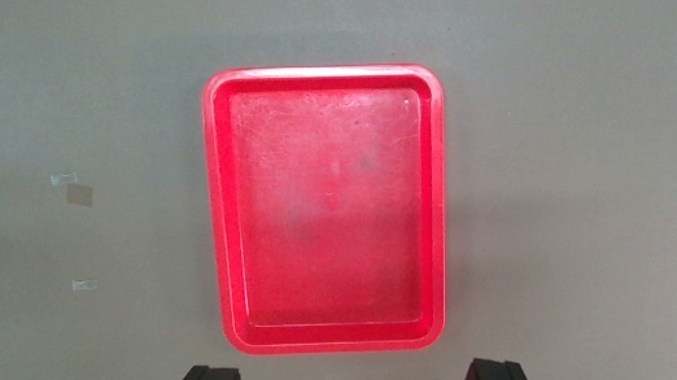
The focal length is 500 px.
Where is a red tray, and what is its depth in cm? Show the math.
Location: (323, 73)
Endpoints: (322, 68), (330, 352)
Size in the image = √((330 - 322)² + (352 - 68)²) = 284 px
Real size ≈ 33.2 cm
Distance = focal length × real size / size in the image = 500 × 33.2 / 284 = 58.5 cm
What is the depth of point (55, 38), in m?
0.557
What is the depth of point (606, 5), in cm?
56.3
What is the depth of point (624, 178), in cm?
60.1
